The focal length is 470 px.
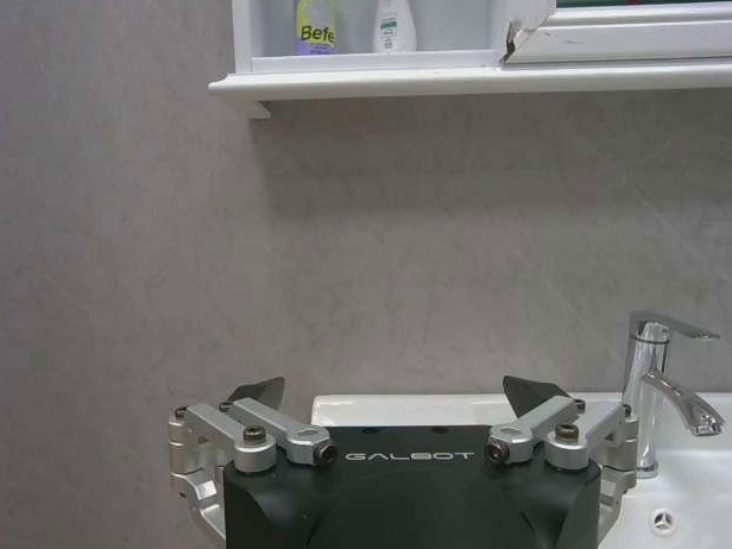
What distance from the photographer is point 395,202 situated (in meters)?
0.589

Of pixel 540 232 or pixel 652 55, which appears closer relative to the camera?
pixel 652 55

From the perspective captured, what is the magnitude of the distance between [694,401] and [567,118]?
34.3cm

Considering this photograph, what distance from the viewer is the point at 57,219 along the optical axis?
0.615 m

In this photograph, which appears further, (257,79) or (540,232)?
(540,232)

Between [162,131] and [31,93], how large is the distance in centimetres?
17.4

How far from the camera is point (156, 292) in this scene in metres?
0.622

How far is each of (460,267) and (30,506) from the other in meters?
0.704

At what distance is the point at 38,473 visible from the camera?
26.28 inches

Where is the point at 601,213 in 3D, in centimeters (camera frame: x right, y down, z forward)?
(29.4, -7.6, 57.8)

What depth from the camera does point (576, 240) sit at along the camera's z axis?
0.584 metres

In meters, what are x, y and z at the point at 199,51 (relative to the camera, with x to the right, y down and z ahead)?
(-0.206, -0.275, 0.577)

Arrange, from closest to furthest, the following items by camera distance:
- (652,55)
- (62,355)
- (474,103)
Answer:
(652,55) < (474,103) < (62,355)

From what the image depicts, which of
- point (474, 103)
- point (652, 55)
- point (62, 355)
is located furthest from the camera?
point (62, 355)

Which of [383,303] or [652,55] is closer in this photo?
[652,55]

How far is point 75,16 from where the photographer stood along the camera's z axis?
579mm

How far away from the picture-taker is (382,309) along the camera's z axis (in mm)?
608

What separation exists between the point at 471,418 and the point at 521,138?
0.354 meters

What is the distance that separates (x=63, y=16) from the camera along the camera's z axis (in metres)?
0.580

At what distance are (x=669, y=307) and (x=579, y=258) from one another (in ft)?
0.441

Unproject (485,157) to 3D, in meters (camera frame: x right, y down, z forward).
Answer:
(0.147, -0.144, 0.576)

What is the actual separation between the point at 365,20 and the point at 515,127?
223mm

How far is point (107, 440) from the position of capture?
655mm
